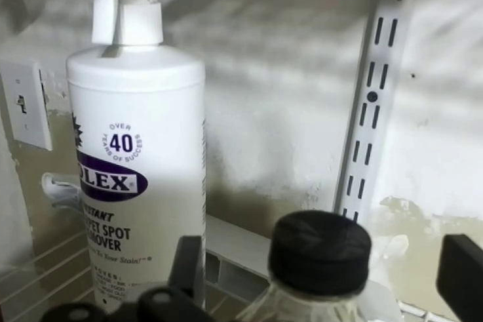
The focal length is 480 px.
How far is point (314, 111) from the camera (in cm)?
42.1
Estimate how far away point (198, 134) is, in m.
0.290
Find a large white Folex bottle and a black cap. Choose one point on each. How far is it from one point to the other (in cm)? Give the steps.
Large white Folex bottle: pixel (136, 80), depth ≈ 25.3 cm
Black cap: pixel (314, 275), depth ≈ 14.4 cm
Offset in the image plane ≈ 11.3 cm
Depth offset = 25.3 − 14.4 = 10.9 cm
Distance = √(offset in the image plane² + depth offset²) = √(11.3² + 10.9²) = 15.7 cm
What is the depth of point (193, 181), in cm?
29.8
